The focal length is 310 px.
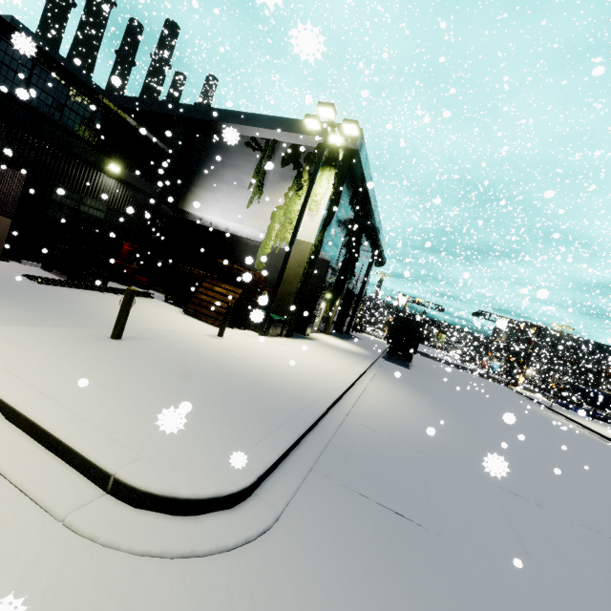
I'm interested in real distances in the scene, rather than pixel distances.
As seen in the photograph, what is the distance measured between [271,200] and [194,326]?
8.58 meters

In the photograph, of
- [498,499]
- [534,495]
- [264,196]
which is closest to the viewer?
[498,499]

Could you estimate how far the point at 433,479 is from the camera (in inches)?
227

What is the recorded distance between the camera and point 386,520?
4039mm

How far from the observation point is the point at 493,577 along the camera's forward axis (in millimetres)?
3660

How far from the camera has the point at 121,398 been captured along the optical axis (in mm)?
4312

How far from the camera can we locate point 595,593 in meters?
4.02

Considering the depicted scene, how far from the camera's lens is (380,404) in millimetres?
9930

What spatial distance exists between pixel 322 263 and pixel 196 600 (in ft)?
57.6

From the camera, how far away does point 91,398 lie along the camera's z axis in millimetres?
4043

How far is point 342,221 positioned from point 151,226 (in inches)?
465

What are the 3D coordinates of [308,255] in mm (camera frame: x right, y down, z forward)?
(166, -2487, 15156)

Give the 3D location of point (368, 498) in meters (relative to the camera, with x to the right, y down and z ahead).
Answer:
(0.90, 2.79, 4.41)

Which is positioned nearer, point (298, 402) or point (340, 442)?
point (340, 442)

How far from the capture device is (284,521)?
342cm

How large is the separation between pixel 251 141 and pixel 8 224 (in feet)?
38.7

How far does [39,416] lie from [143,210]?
16154 millimetres

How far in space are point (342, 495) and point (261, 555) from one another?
1.68m

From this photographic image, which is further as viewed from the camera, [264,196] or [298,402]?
[264,196]

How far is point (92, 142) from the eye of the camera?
1348cm

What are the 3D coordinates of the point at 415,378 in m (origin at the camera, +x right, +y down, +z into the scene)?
(6.85, 4.53, 18.97)

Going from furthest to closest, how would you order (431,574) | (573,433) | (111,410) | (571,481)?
(573,433) > (571,481) > (111,410) > (431,574)

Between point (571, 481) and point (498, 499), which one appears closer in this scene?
point (498, 499)
